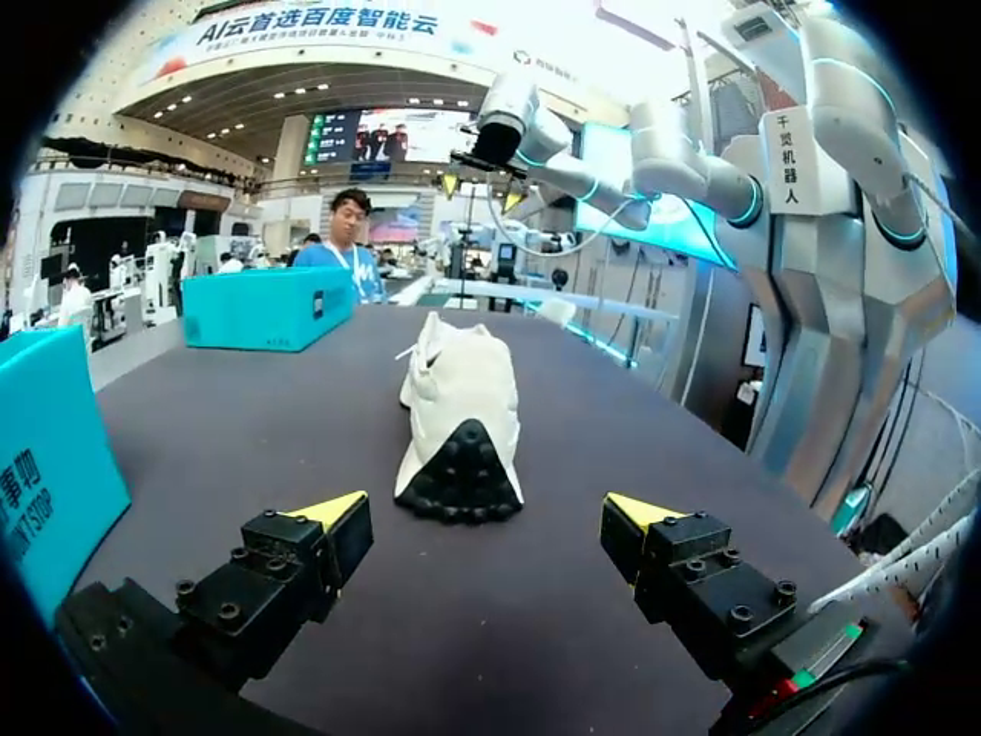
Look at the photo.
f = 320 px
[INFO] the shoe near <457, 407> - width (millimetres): 71
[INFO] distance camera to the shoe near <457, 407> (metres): 0.185
